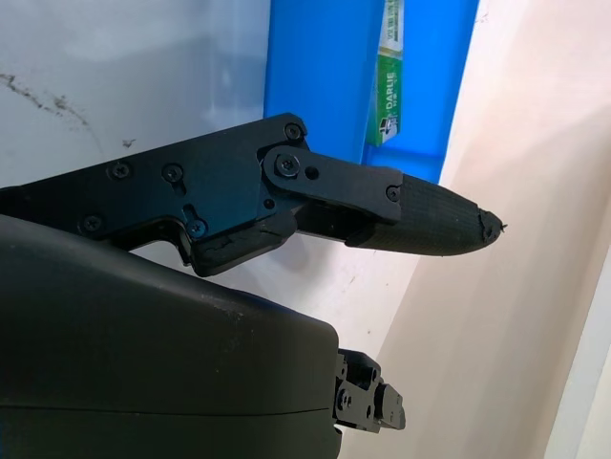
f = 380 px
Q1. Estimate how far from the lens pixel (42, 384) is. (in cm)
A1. ~4.7 centimeters

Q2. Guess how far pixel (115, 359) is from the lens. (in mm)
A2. ~53 millimeters

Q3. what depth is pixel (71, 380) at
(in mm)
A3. ~50 millimeters

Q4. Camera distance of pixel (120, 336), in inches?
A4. ~2.1 inches

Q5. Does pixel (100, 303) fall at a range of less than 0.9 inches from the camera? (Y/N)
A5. N

